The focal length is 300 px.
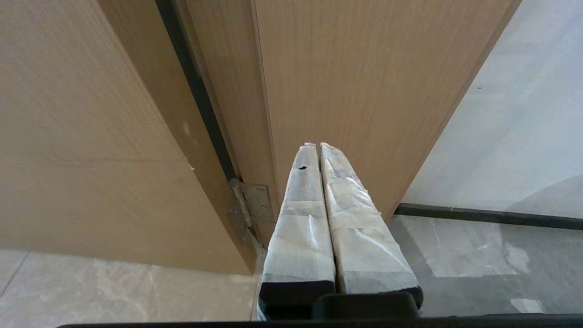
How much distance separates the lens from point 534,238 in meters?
0.763

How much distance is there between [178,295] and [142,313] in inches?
3.31

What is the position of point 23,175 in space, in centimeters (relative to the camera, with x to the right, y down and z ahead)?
(-33.8, 0.9, 37.0)

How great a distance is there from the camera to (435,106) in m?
0.276

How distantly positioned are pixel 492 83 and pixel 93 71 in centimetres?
50.4

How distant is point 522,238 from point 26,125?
1002 mm

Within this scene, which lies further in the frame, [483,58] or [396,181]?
[396,181]

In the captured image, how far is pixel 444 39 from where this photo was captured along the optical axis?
22.1cm

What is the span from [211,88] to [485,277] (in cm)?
76.9

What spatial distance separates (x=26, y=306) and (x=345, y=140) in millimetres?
839

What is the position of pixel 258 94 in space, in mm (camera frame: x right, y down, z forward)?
(-35, -76, 307)

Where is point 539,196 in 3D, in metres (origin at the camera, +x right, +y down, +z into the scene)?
(0.578, 0.067, 0.687)

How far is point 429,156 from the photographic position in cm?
60.7

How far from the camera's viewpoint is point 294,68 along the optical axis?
25.9 centimetres

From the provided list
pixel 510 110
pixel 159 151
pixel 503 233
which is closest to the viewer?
pixel 159 151

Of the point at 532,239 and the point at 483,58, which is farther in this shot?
the point at 532,239

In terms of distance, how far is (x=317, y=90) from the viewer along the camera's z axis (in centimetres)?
27.8

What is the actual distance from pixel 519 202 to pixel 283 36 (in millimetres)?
767

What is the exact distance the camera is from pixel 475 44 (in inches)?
8.72

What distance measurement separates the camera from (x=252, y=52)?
0.870 ft

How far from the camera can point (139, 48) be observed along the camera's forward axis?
0.208 meters

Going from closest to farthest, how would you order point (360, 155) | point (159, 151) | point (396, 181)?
point (159, 151)
point (360, 155)
point (396, 181)

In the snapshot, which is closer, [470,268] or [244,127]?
[244,127]
